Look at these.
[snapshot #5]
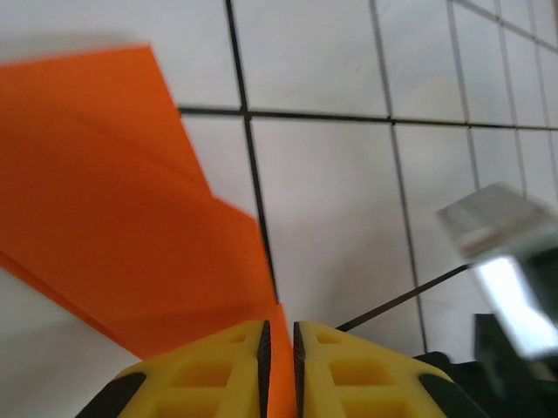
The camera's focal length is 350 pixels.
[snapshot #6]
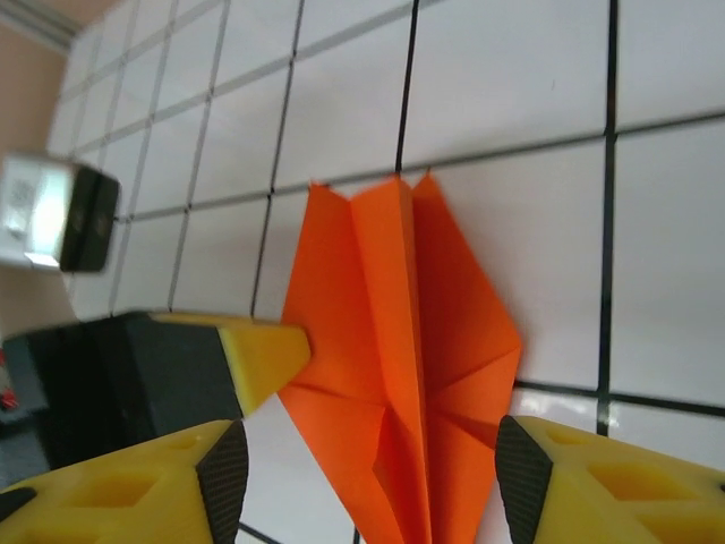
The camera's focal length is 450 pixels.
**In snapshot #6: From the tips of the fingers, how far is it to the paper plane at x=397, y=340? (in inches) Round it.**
3

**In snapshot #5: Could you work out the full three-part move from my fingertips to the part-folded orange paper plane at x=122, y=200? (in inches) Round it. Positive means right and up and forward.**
[-2, 1, 1]

